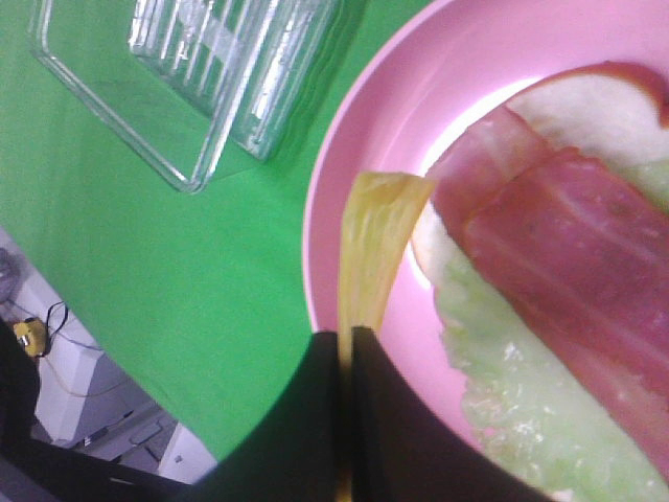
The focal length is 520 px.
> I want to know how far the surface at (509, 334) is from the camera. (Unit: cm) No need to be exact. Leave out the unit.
18
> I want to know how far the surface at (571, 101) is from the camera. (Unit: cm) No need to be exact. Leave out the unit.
16
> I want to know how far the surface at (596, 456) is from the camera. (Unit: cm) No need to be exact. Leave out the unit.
17
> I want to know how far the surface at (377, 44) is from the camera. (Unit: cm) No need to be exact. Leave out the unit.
21
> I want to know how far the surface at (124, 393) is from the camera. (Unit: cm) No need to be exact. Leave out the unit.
107
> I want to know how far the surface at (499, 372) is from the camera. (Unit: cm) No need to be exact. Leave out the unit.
18
